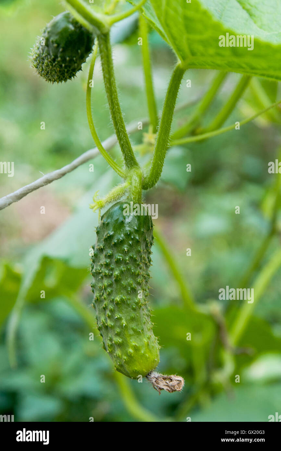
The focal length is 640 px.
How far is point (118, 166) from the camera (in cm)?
32.5
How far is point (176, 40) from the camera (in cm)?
30.3
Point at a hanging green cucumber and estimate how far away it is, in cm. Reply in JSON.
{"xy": [128, 296], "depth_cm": 30.5}
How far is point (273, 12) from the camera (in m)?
0.358
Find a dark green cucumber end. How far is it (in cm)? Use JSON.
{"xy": [62, 48], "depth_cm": 29.8}
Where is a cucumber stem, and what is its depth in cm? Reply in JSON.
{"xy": [114, 100], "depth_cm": 30.2}
